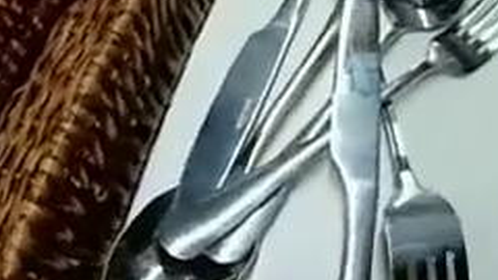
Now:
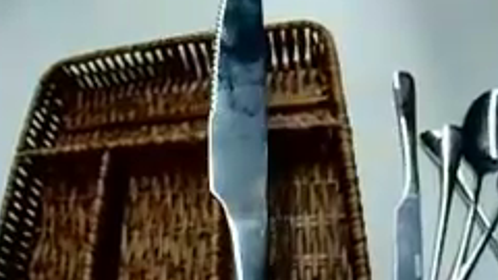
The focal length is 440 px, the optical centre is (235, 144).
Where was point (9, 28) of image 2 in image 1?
out of view
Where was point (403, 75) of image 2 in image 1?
out of view
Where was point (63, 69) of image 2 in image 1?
out of view
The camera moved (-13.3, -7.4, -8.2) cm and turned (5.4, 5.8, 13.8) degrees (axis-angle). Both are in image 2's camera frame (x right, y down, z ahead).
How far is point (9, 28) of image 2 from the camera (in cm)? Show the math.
Match in image 1: out of view, so can't triangulate
Depth by eye ≈ 51.8 cm
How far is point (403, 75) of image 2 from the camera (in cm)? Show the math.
Match in image 1: out of view, so can't triangulate
Depth by eye ≈ 34.4 cm
